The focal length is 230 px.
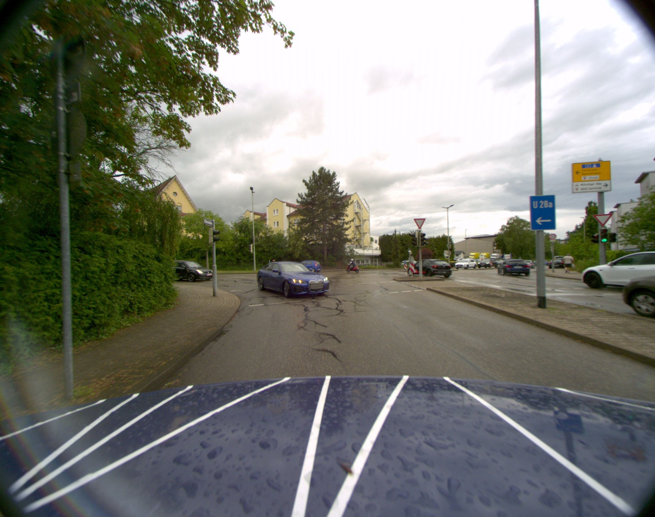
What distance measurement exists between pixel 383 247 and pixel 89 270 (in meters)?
61.7

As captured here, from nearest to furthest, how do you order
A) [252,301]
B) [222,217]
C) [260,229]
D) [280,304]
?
[280,304]
[252,301]
[222,217]
[260,229]

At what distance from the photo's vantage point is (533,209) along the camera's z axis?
18.4ft

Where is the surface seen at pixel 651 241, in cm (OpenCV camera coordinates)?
(1695, -103, 1209)

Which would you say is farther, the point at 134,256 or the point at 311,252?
the point at 311,252

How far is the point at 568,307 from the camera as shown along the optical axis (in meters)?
7.03

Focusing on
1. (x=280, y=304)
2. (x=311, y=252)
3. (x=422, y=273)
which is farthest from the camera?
(x=311, y=252)

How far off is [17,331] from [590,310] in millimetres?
12329

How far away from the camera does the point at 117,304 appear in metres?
4.94

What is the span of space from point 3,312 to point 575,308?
40.1ft

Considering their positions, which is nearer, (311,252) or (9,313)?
(9,313)

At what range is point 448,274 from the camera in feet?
53.5

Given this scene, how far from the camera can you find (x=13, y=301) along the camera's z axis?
3.10m

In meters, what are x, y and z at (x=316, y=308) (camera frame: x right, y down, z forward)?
(-0.41, 1.60, 7.86)

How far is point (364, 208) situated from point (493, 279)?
4444 cm

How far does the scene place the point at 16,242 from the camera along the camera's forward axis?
3166 mm

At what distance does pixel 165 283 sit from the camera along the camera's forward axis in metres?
6.90

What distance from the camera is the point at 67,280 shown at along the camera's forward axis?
3.71 m

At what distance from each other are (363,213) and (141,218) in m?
54.0

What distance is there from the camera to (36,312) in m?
3.33

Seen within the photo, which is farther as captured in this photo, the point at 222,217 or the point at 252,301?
the point at 222,217

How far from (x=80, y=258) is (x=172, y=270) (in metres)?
3.07

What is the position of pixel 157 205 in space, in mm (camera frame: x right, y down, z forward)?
(-4817, -1545, 6447)
